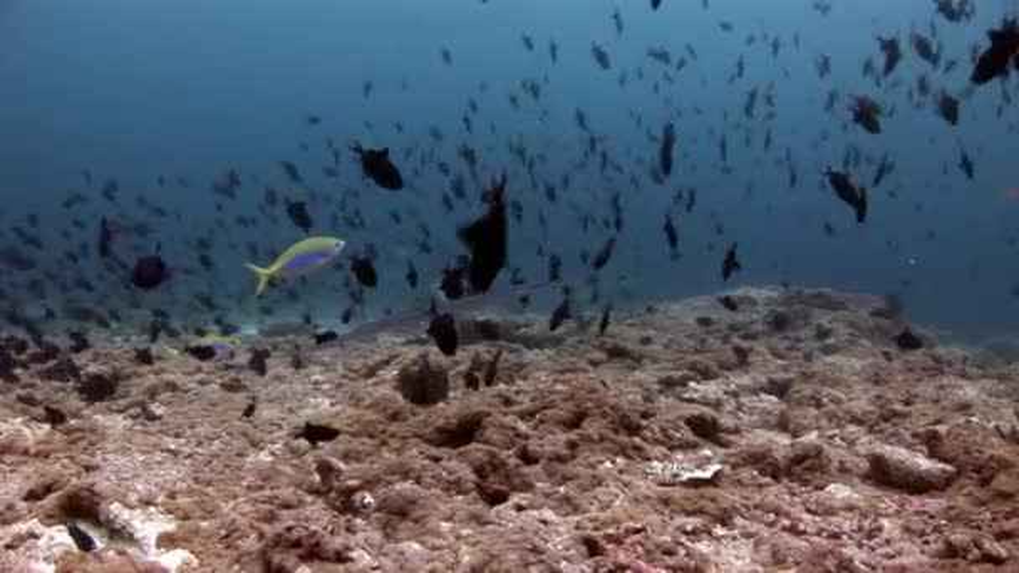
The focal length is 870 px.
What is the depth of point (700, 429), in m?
6.320
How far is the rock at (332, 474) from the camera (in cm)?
509.8
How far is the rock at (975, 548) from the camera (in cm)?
415.2
